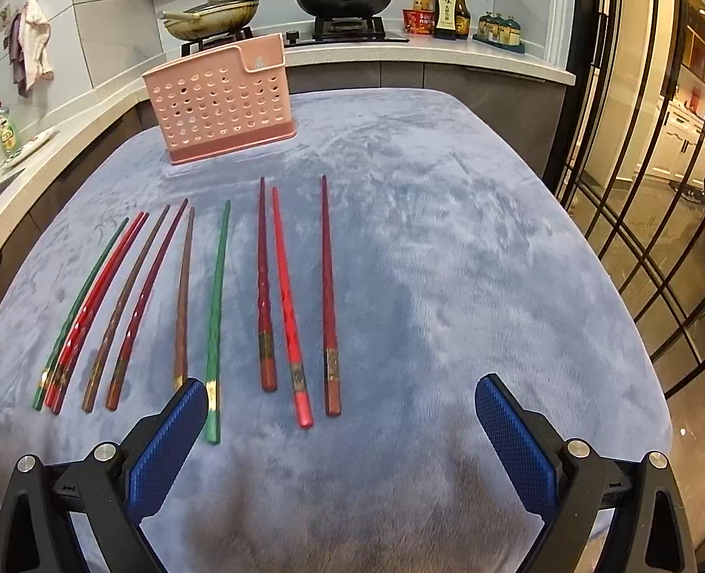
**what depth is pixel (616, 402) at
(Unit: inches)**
That's 6.2 in.

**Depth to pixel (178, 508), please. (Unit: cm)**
Looks like 13.3 cm.

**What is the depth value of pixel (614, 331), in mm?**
Maybe 193 mm.

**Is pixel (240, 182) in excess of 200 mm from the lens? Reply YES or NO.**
YES

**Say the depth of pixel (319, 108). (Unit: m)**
0.488 m or so.

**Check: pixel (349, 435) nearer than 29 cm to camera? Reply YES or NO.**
YES

